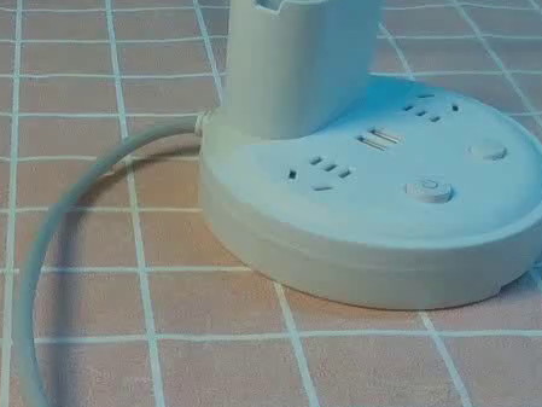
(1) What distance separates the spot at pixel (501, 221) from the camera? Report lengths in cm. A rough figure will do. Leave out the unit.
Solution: 39
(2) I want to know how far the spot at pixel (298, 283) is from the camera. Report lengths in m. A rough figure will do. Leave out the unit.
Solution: 0.39
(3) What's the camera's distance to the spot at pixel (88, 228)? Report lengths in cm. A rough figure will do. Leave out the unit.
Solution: 41
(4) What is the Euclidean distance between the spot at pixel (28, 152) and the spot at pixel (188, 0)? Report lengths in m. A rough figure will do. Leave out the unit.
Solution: 0.19
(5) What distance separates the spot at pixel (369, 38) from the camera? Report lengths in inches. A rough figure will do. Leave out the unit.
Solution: 17
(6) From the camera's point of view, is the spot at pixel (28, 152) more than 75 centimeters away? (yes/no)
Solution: no
